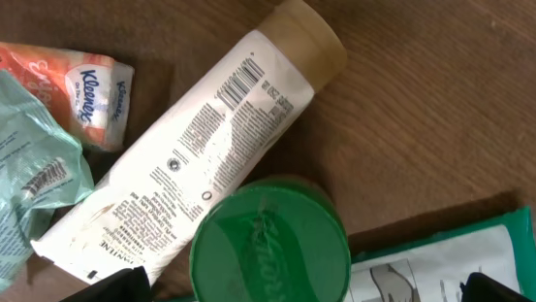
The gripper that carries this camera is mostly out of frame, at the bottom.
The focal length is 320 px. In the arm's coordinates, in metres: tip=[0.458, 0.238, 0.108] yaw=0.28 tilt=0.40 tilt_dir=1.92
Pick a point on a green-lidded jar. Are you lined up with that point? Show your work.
Green-lidded jar: pixel (271, 252)
Spot straight below the gripper: (299, 258)
Error right in the picture ≈ -0.011 m
Error up in the picture ≈ 0.002 m
Picture right, in the arm's axes = (cos(yaw), sin(yaw)) = (cos(0.28), sin(0.28)) = (0.961, 0.276)
Picture up, in the arm's axes = (-sin(yaw), cos(yaw)) = (-0.276, 0.961)
Move = error right × picture right + error up × picture up = -0.011 × (0.961, 0.276) + 0.002 × (-0.276, 0.961) = (-0.011, -0.001) m
Goal = tip + move = (0.458, 0.238) + (-0.011, -0.001) = (0.447, 0.237) m
Length of the move = √((-0.011)² + (-0.001)²) = 0.011 m
Lined up (within 0.02 m)? 0.011 < 0.02, so yes
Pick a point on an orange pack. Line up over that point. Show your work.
Orange pack: pixel (78, 81)
Spot straight below the gripper: (299, 258)
Error right in the picture ≈ -0.132 m
Error up in the picture ≈ 0.085 m
Picture right, in the arm's axes = (cos(yaw), sin(yaw)) = (cos(0.28), sin(0.28)) = (0.961, 0.276)
Picture up, in the arm's axes = (-sin(yaw), cos(yaw)) = (-0.276, 0.961)
Move = error right × picture right + error up × picture up = -0.132 × (0.961, 0.276) + 0.085 × (-0.276, 0.961) = (-0.150, 0.045) m
Goal = tip + move = (0.458, 0.238) + (-0.150, 0.045) = (0.308, 0.283) m
Length of the move = √((-0.150)² + 0.045²) = 0.157 m
Lined up before the move (within 0.02 m)? 0.157 ≥ 0.02, so no
